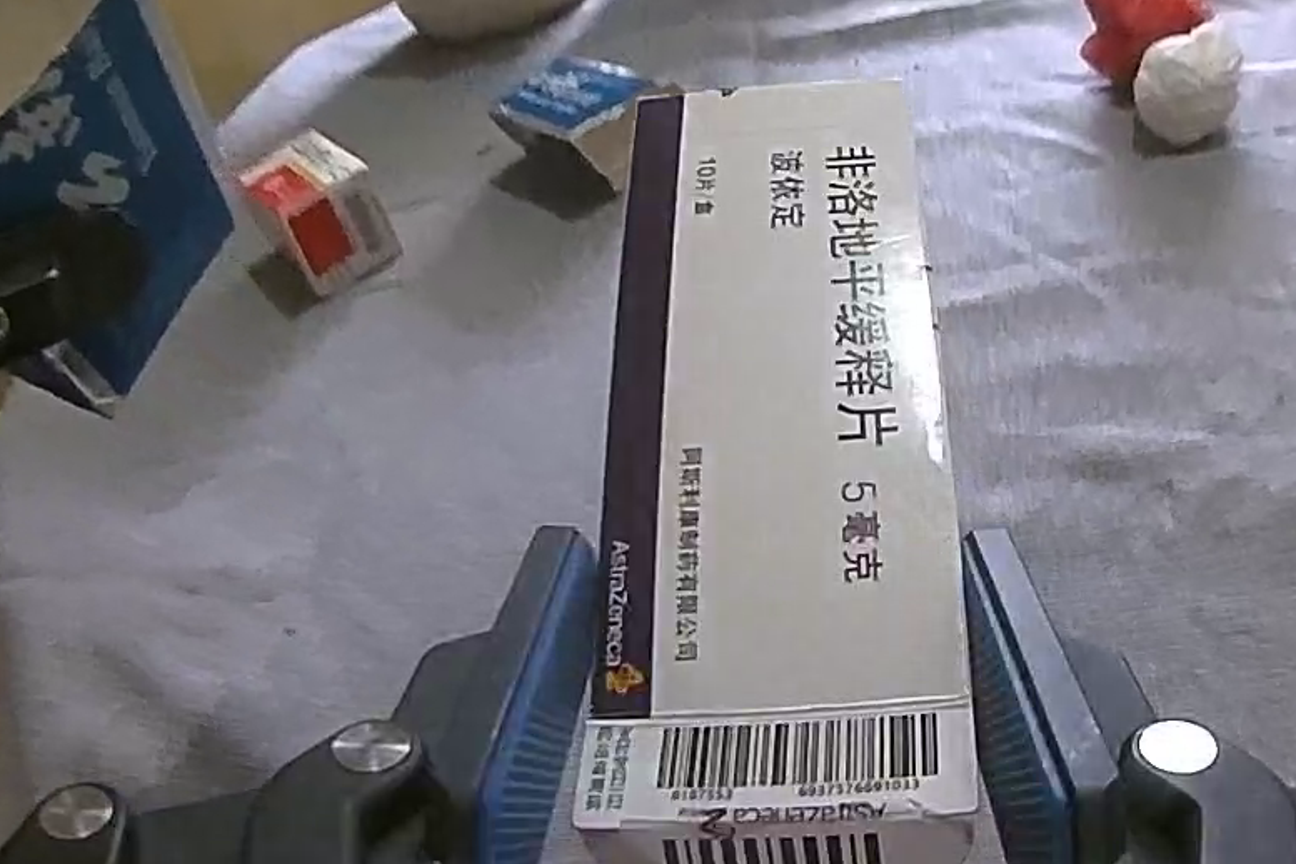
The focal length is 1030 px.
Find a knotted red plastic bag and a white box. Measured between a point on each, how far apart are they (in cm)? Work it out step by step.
Knotted red plastic bag: at (1136, 5), depth ≈ 40.5 cm
White box: at (784, 691), depth ≈ 10.6 cm
Offset in the image plane ≈ 22.7 cm
Depth offset = 40.5 - 10.6 = 29.9 cm
Straight-line distance = sqrt(offset in the image plane^2 + depth offset^2) = sqrt(22.7^2 + 29.9^2) = 37.5 cm
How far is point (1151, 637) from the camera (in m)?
0.218
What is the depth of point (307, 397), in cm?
37.0
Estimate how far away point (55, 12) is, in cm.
13.5
